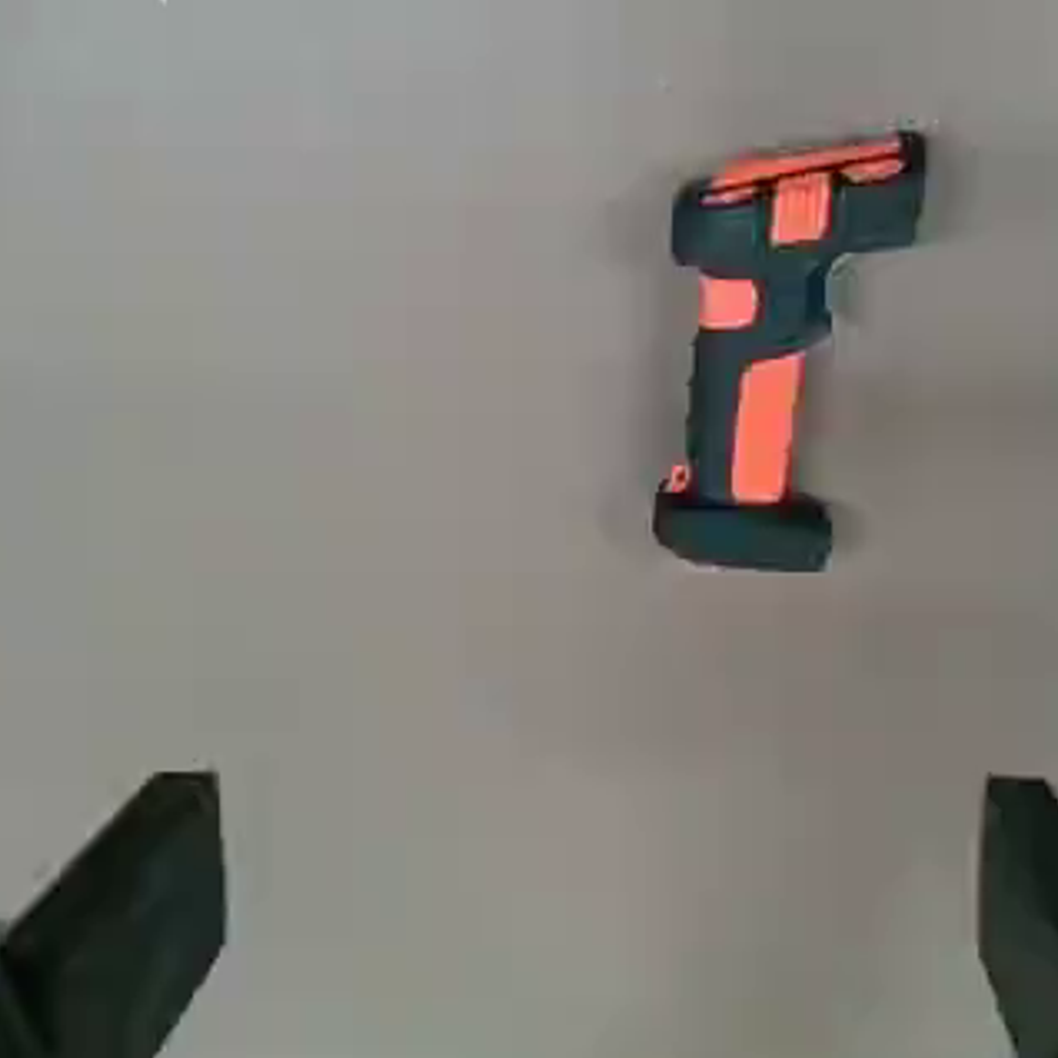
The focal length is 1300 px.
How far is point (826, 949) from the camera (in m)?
0.651
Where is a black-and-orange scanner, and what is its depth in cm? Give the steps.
Position in the image: (770, 351)
Endpoints: (776, 571), (801, 146)
Span in pixels = sqrt((801 - 776)**2 + (571 - 146)**2) = 426 px
Actual span ~ 18.5 cm
Distance = focal length * actual span / span in pixels = 1300 * 18.5 / 426 = 56.5 cm
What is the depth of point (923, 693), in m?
0.618
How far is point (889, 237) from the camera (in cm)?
50.1
